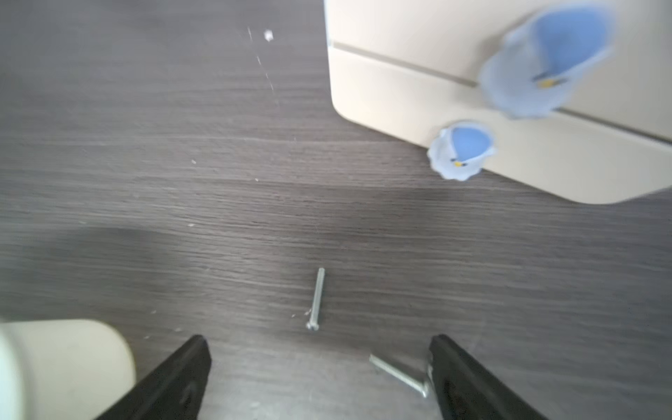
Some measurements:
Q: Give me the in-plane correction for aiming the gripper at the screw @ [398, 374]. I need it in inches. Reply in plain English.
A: In the plane normal to the approach direction, the tool must move to align with the screw @ [398, 374] by 1.6 inches to the right and 1.7 inches down.
